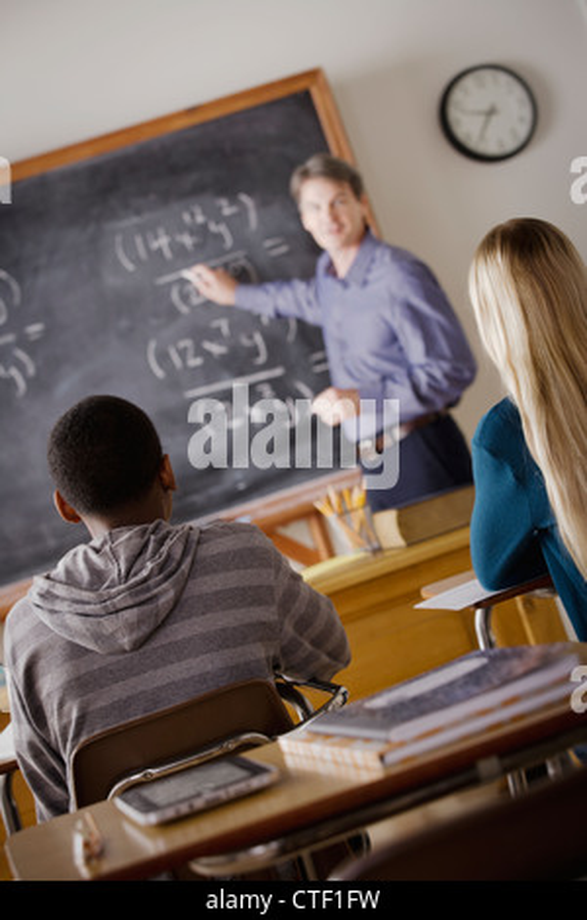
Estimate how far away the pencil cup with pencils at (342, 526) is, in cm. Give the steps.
Edge pixels: (321, 500), (361, 548)
Real size ≈ 20.6 cm
Size in the image = √((361 − 321)² + (548 − 500)²) = 62 px
Focal length ≈ 1050 px
Distance = focal length × real size ÷ size in the image = 1050 × 20.6 ÷ 62 = 348.9 cm
